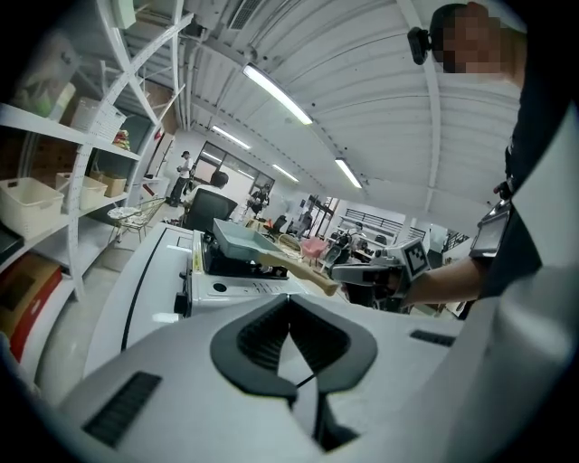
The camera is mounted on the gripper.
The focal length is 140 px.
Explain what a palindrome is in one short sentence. A palindrome is a word or phrase that reads the same forwards and backwards.
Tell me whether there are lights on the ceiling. Yes, there are.
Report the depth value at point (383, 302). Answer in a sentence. Seen from the camera, point (383, 302) lies at a depth of 212mm.
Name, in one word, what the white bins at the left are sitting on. Shelf
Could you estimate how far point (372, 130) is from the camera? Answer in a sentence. The depth of point (372, 130) is 1676mm.
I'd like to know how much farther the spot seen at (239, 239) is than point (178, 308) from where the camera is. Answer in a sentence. The additional distance from the camera to the spot seen at (239, 239), beyond point (178, 308), is 288mm.
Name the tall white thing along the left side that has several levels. A shelving unit
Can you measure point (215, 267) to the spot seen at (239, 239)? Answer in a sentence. The vector from point (215, 267) to the spot seen at (239, 239) has a length of 209mm.
